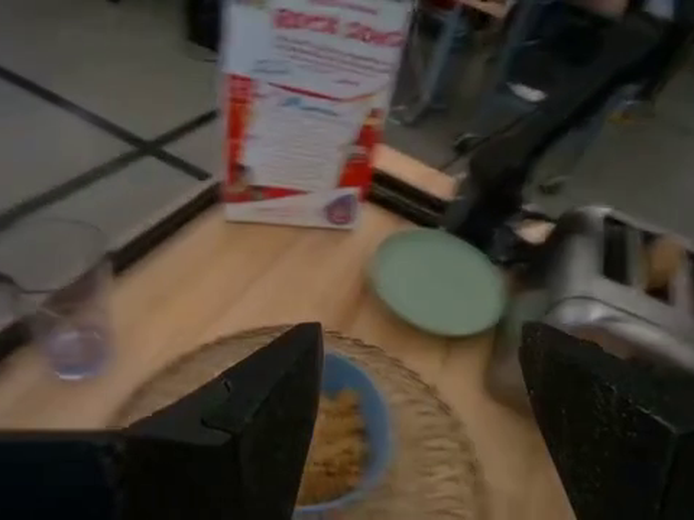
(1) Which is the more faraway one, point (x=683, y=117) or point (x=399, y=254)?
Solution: Point (x=683, y=117), it's more distant.
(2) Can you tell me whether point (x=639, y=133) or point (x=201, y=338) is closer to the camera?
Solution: That would be point (x=201, y=338).
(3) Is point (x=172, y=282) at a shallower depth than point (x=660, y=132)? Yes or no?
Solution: Yes.
